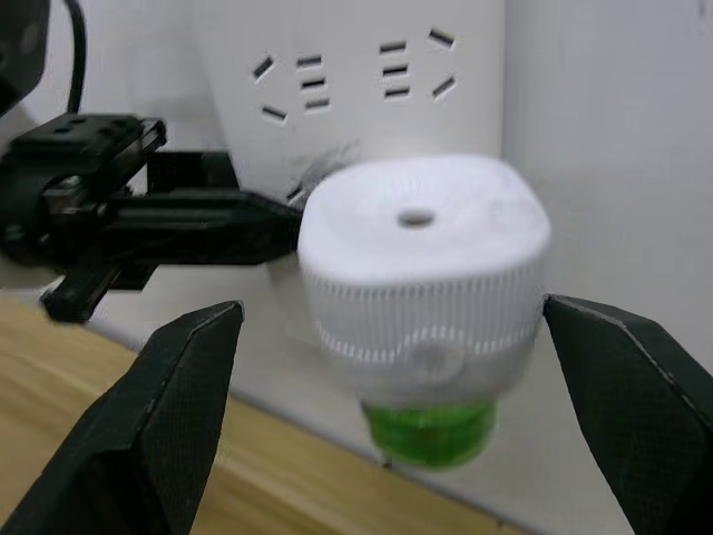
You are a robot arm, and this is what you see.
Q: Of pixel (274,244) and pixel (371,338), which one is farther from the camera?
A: pixel (274,244)
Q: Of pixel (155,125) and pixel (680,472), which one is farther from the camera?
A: pixel (155,125)
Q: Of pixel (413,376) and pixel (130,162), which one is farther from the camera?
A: pixel (130,162)
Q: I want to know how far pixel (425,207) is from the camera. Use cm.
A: 10.4 centimetres
